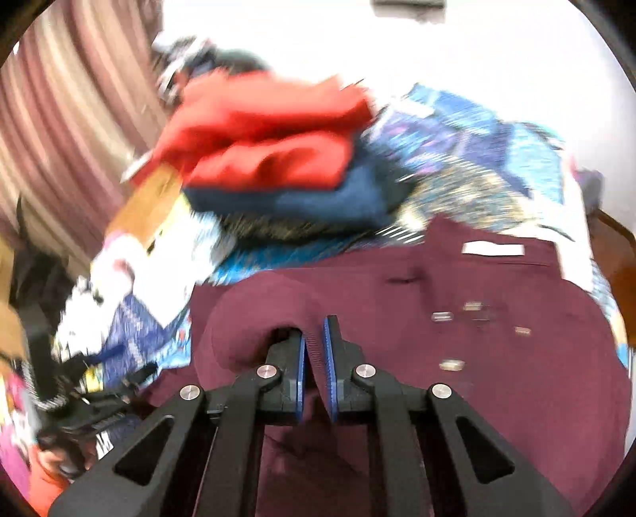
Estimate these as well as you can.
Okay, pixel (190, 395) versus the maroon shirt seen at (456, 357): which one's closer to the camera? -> Pixel (190, 395)
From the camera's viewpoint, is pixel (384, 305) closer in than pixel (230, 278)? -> Yep
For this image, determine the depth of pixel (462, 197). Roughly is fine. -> 11 in
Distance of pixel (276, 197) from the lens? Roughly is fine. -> 11 in
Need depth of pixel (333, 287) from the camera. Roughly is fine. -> 9 in
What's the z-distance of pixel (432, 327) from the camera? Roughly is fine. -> 7 in
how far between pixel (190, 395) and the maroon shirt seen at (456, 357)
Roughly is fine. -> 7 in
